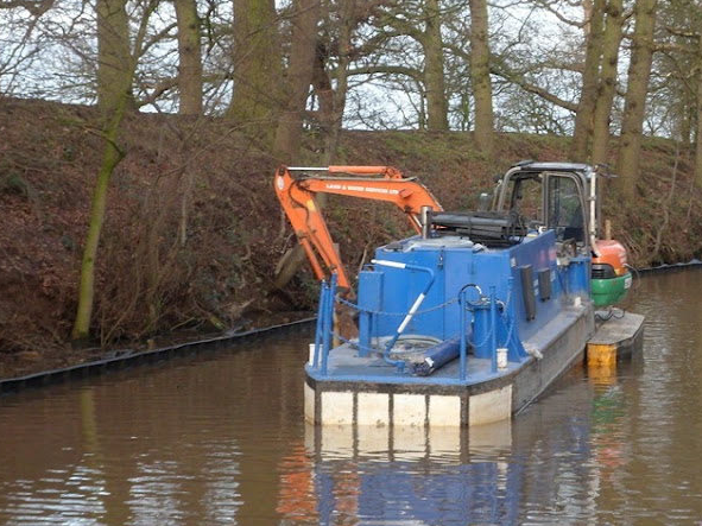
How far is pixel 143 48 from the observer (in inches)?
740

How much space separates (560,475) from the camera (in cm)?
1226

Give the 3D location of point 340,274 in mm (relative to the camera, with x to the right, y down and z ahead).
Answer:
(-143, 158, 18910)

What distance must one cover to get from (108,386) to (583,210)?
25.4 feet

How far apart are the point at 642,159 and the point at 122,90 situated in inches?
1305

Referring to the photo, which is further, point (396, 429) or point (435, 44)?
point (435, 44)

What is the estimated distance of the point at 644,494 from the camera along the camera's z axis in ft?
37.4

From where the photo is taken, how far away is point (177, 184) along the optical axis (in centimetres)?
2114

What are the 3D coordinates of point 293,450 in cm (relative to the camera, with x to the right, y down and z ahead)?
(-54, 177, 1333)

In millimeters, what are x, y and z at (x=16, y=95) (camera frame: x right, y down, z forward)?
(-4550, -2276, 19180)

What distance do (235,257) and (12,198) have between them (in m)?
4.43

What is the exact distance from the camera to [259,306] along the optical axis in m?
24.4

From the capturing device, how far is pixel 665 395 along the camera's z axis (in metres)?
16.7

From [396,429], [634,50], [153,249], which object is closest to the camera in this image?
[396,429]

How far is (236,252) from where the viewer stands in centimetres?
2432

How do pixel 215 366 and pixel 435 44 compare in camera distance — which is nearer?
pixel 215 366

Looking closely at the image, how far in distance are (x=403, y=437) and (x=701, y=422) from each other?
3.26 m

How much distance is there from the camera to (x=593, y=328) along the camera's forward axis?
2091 cm

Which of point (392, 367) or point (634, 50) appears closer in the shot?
point (392, 367)

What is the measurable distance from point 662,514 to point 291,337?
41.8 feet

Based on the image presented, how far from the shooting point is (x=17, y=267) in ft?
64.1

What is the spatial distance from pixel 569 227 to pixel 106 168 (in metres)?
7.11

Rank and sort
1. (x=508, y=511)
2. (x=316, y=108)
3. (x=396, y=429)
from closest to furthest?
(x=508, y=511) → (x=396, y=429) → (x=316, y=108)
